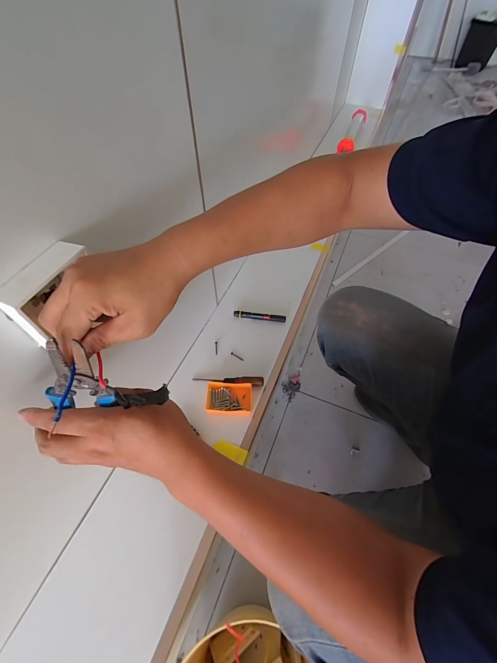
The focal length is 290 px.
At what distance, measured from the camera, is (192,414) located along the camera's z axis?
59.4cm

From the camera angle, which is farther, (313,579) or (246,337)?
(246,337)

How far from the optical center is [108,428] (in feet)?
0.892

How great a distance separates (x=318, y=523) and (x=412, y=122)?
1.923 meters

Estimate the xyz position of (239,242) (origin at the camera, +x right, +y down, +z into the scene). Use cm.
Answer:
(-0.9, -9.1, 29.6)

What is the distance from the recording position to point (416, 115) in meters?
1.477

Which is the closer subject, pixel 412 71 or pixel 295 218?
pixel 295 218

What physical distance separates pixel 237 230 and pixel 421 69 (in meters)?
2.129

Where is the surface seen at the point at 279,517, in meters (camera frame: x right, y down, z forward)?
(0.027, 0.168, 0.262)

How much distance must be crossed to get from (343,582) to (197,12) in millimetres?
1534

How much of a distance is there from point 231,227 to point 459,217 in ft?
0.678

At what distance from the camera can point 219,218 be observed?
0.950ft

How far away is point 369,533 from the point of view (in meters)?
0.268

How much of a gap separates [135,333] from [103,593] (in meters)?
0.468

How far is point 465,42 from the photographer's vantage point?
1.524 m

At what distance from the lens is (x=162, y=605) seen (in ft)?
1.489

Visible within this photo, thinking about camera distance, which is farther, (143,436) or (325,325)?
(325,325)

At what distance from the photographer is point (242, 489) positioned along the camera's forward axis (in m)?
0.273

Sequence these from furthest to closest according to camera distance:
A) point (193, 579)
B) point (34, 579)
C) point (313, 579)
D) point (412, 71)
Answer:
point (412, 71), point (34, 579), point (193, 579), point (313, 579)

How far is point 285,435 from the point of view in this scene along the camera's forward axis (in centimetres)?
76.7

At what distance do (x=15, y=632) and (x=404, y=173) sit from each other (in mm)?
789

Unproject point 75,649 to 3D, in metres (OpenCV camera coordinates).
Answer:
(-0.252, 0.465, 0.425)

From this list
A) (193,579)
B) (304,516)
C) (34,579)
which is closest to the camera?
(304,516)
